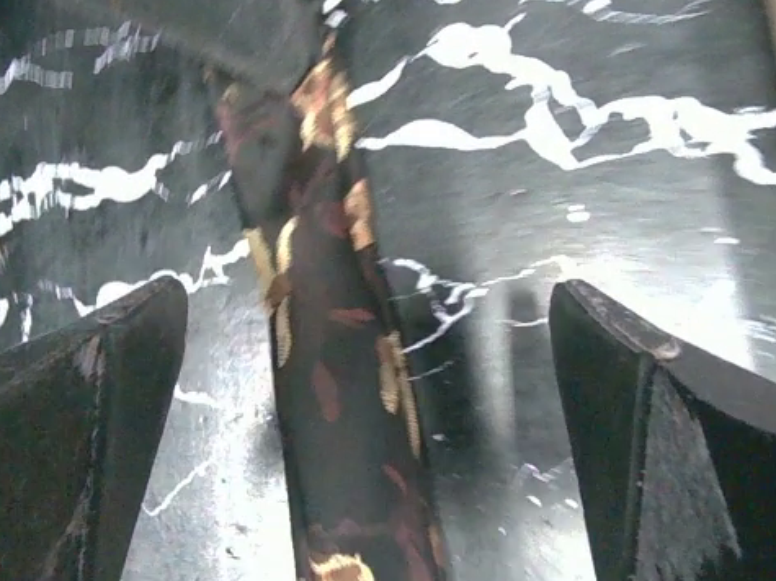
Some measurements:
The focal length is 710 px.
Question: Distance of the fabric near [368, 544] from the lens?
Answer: About 179 mm

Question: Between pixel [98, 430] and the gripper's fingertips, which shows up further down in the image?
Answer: Pixel [98, 430]

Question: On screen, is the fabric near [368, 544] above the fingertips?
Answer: No

